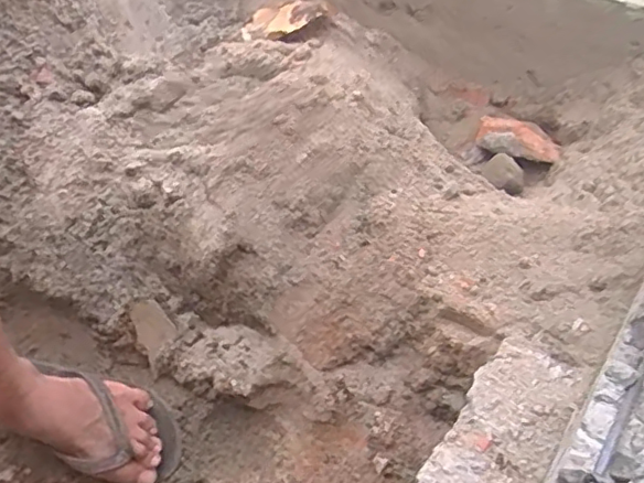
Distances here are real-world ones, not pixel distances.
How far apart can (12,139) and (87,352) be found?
0.28m

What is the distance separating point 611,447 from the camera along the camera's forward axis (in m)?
0.48

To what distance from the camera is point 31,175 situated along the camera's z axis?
83.2cm

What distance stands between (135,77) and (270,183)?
266 millimetres

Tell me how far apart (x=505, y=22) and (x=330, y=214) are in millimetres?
414

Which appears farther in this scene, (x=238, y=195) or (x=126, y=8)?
(x=126, y=8)

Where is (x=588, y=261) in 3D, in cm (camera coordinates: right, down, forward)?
(26.9, 2.1, 67.0)

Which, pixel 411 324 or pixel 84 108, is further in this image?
pixel 84 108

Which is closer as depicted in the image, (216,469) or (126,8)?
(216,469)

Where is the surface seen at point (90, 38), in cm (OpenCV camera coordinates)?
(-32.2, -28.3, 93.1)

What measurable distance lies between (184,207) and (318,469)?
0.34 m

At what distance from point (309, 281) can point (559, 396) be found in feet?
1.01

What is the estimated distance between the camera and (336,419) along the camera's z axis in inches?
30.26

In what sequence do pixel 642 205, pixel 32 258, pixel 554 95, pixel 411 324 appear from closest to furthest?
pixel 642 205 → pixel 411 324 → pixel 32 258 → pixel 554 95

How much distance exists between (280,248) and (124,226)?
202 millimetres

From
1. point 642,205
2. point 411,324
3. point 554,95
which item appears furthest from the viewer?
point 554,95

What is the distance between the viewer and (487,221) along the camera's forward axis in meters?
0.78

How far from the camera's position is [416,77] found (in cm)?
103.4

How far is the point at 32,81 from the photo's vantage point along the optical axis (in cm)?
86.0

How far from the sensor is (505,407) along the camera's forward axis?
599mm

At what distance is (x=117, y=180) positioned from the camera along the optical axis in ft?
2.70

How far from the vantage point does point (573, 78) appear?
3.048 feet

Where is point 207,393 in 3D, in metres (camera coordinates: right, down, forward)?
(-0.137, 0.182, 0.799)
